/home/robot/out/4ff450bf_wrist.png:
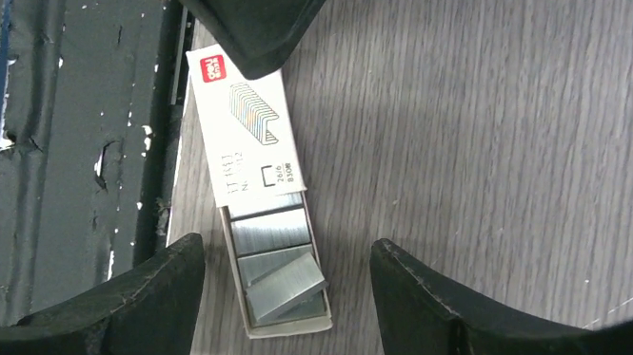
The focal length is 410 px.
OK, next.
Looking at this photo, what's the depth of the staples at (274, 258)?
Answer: That's 14.6 cm.
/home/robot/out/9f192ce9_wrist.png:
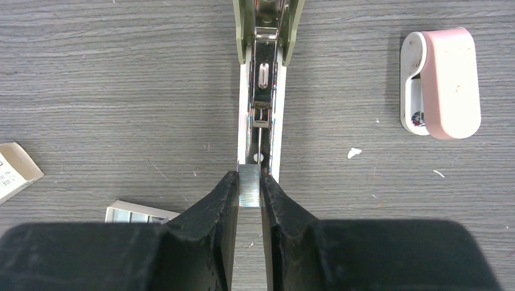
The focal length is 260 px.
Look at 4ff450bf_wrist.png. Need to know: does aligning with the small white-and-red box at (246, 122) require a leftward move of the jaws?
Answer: yes
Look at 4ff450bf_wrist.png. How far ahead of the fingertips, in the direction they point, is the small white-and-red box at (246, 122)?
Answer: About 2.5 cm, forward only.
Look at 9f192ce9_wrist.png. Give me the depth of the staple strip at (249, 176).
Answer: It's 15.3 cm away.
